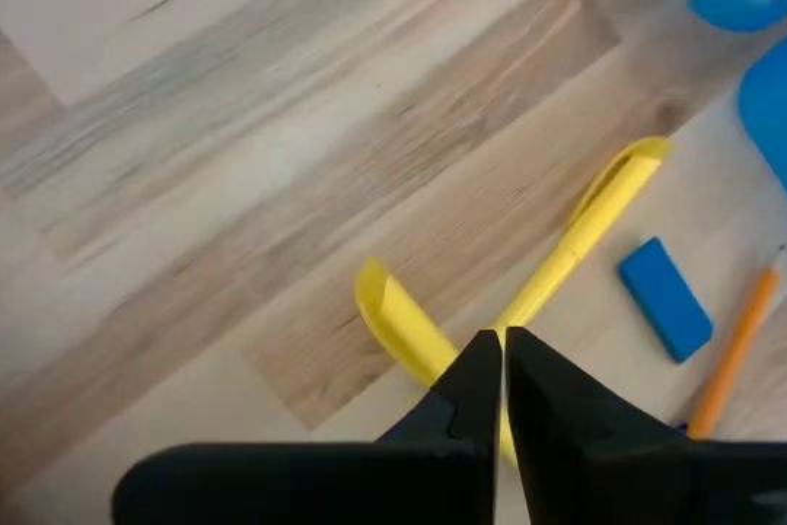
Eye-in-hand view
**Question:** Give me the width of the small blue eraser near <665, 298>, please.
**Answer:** 23 millimetres

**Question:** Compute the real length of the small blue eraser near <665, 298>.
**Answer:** 48 millimetres

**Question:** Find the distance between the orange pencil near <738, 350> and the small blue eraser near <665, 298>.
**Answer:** 40 millimetres

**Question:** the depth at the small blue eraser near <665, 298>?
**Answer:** 191 millimetres

